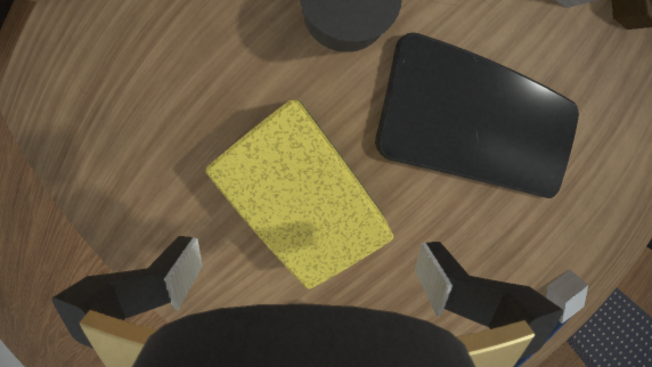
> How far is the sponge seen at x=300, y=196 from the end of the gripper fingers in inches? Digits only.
1.7
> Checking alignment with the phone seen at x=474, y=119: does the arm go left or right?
right
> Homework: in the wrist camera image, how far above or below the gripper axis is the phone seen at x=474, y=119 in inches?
1.7 up
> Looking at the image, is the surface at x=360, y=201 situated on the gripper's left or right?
right
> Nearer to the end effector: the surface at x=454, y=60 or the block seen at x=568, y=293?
surface at x=454, y=60
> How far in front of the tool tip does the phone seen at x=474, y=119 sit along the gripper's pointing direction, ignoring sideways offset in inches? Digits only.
2.5
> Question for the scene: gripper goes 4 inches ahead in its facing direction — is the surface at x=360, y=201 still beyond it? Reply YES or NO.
NO.
